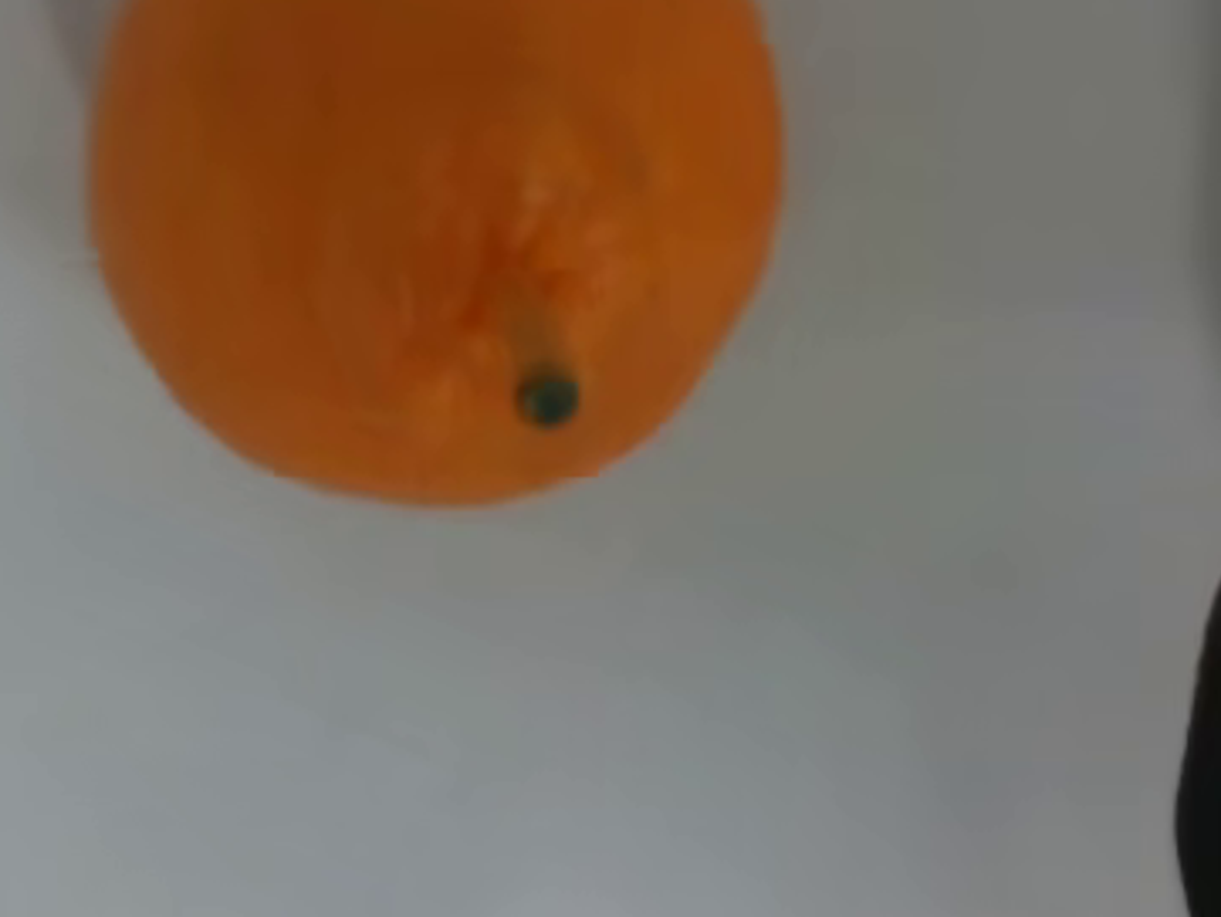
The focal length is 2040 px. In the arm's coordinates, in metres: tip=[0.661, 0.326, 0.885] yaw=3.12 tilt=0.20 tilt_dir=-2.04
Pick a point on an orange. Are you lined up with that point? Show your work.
Orange: pixel (441, 123)
Where the gripper would land: (474, 363)
Offset right in the picture ~ -0.002 m
Offset up in the picture ~ 0.022 m
Picture right, in the arm's axes = (cos(yaw), sin(yaw)) = (cos(3.12), sin(3.12)) = (-1.000, 0.022)
Picture up, in the arm's axes = (-sin(yaw), cos(yaw)) = (-0.022, -1.000)
Move = offset right * picture right + offset up * picture up = -0.002 * (-1.000, 0.022) + 0.022 * (-0.022, -1.000) = (0.002, -0.022) m
New position = tip + move = (0.661, 0.326) + (0.002, -0.022) = (0.663, 0.304) m
Distance to move = sqrt(0.002**2 + (-0.022)**2) = 0.022 m
Lined up (within 0.02 m)? 0.022 >= 0.02, so no
